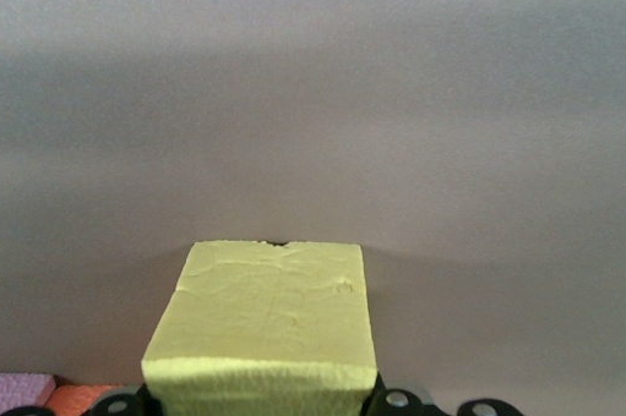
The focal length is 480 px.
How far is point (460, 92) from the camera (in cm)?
14.8
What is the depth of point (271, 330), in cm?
12.4
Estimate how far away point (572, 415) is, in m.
0.197
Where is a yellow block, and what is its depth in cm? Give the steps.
Pixel: (259, 368)
Opposite edges: (145, 357), (374, 357)
Apparent size = 374 - 145 = 229 px
Physical size: about 5.6 cm
Distance from the camera = focal length * physical size / apparent size = 480 * 5.6 / 229 = 11.7 cm
